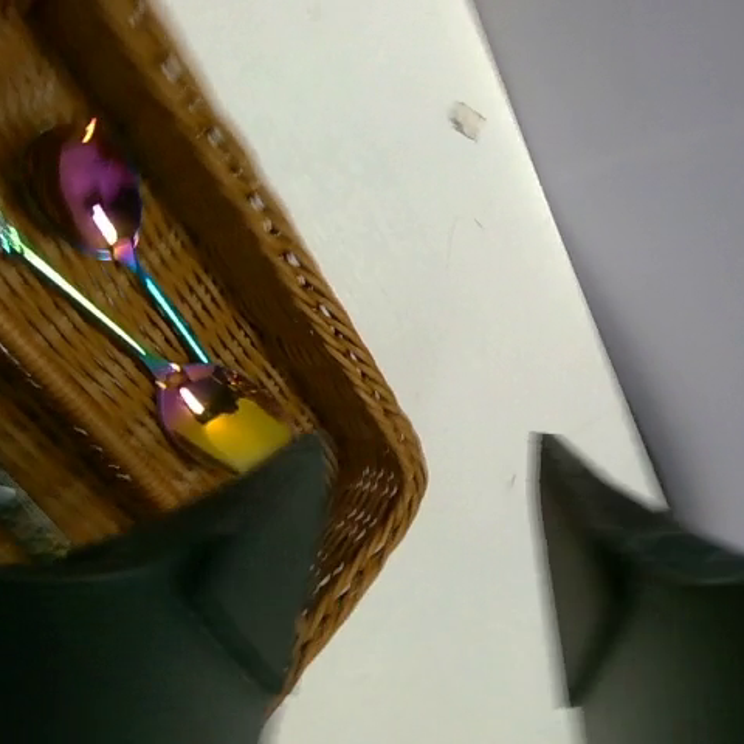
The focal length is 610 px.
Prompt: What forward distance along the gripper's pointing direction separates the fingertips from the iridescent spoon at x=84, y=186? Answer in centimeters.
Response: 11.3 cm

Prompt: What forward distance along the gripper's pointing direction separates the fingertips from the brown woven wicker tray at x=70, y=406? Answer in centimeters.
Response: 3.7 cm

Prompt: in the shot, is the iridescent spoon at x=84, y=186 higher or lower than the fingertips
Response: Higher

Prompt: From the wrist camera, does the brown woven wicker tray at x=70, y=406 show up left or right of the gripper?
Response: Left

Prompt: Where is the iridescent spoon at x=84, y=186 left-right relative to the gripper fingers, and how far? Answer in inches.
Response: Left: 5.1 in

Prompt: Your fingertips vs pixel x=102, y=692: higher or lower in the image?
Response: Higher

